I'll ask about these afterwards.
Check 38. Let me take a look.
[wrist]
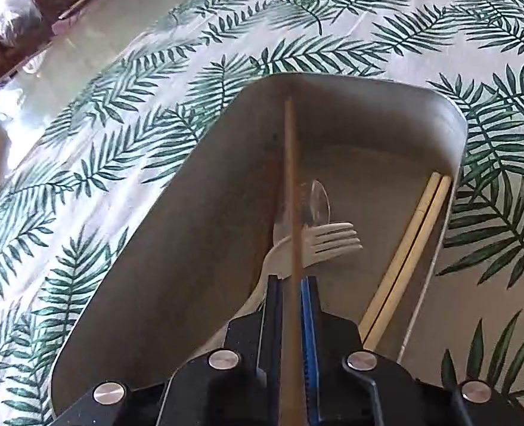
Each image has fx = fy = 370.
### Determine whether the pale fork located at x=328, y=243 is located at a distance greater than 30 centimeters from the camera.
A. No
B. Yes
A. No

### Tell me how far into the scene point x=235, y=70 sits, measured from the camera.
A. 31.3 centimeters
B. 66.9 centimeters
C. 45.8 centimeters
A. 31.3 centimeters

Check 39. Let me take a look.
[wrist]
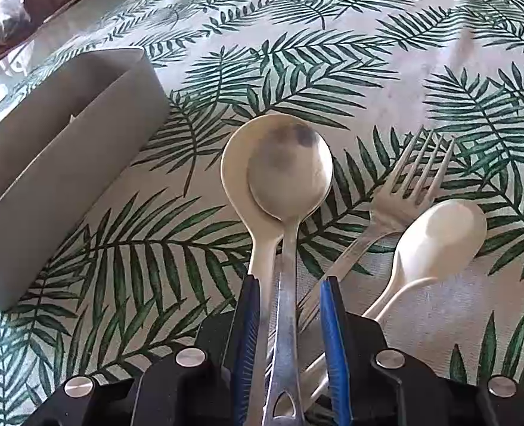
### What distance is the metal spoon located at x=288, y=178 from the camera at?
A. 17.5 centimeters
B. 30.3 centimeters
A. 17.5 centimeters

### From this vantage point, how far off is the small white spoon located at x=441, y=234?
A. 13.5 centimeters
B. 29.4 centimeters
A. 13.5 centimeters

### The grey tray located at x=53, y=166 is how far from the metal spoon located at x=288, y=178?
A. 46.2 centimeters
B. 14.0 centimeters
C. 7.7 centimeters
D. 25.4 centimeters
B. 14.0 centimeters

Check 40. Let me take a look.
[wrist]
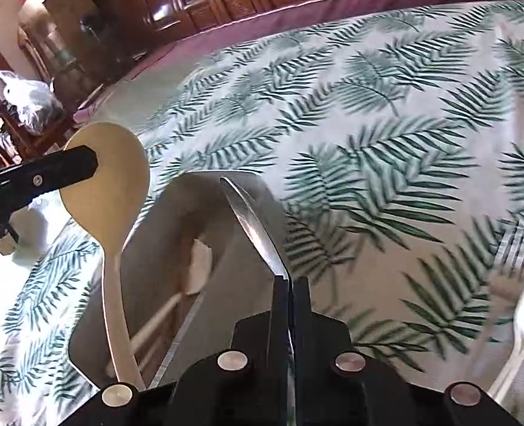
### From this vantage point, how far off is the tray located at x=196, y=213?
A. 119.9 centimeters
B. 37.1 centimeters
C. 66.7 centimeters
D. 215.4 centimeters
B. 37.1 centimeters

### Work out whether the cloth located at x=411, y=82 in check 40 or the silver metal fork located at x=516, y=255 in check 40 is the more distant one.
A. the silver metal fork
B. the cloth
B. the cloth

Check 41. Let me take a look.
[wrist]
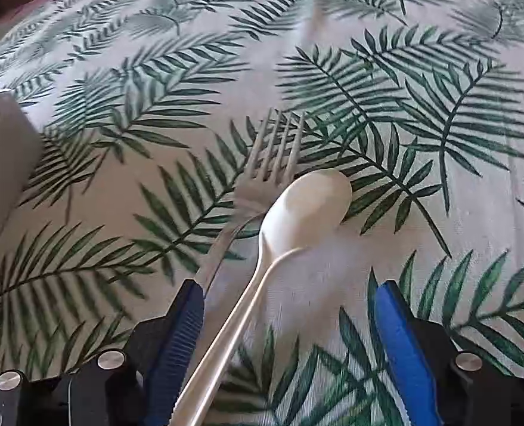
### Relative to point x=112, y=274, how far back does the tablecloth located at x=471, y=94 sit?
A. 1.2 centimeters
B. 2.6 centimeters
B. 2.6 centimeters

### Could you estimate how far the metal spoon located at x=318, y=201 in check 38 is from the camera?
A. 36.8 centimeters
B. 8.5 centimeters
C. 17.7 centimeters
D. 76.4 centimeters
C. 17.7 centimeters

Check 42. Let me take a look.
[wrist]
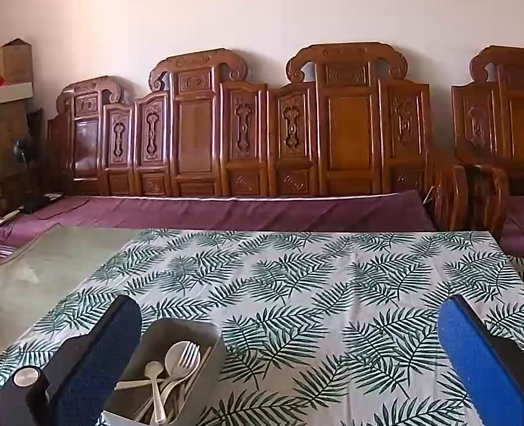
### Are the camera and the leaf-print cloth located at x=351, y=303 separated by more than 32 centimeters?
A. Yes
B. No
A. Yes

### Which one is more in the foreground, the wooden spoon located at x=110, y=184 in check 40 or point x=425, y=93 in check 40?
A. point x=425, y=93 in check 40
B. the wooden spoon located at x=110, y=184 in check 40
B. the wooden spoon located at x=110, y=184 in check 40

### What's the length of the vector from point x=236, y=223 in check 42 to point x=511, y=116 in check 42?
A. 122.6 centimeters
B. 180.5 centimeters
A. 122.6 centimeters

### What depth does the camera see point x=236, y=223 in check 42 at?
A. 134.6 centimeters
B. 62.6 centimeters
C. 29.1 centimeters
A. 134.6 centimeters

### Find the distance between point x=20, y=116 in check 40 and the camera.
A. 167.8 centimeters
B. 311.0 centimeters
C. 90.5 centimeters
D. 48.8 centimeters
A. 167.8 centimeters

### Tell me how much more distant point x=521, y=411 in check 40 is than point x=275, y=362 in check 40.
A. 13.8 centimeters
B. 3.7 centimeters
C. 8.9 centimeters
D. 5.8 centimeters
D. 5.8 centimeters

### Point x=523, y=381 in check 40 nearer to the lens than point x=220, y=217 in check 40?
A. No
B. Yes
B. Yes

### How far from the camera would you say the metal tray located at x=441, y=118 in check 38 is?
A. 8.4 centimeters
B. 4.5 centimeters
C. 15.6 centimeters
C. 15.6 centimeters

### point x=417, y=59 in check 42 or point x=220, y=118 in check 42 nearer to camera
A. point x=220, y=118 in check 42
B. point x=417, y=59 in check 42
B. point x=417, y=59 in check 42

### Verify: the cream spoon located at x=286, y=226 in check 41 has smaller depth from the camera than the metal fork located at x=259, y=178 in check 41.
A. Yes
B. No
A. Yes

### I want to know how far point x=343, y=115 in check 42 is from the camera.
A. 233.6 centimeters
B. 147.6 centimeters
B. 147.6 centimeters

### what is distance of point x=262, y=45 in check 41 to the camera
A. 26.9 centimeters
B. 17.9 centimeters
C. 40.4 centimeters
A. 26.9 centimeters

